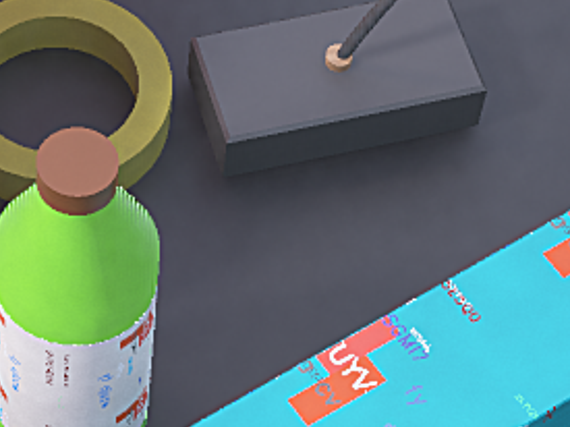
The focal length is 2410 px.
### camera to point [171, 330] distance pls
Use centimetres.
105.8 centimeters

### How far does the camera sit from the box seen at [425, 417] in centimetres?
96.7 centimeters

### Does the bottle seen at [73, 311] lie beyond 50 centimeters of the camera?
yes

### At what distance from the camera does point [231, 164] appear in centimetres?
109.4 centimeters

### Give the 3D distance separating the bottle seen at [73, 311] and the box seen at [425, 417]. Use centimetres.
15.7 centimeters

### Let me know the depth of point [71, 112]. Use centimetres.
111.6 centimeters

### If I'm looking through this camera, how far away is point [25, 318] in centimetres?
91.0 centimeters

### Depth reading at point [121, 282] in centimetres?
90.1 centimeters

